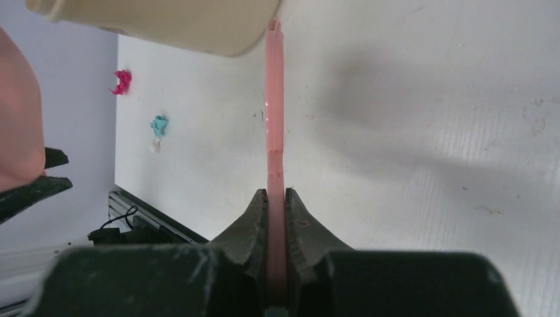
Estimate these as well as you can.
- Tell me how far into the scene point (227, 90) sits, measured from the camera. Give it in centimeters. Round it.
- 47 centimeters
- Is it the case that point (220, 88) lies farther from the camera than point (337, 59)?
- yes
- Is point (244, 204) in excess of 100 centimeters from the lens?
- no
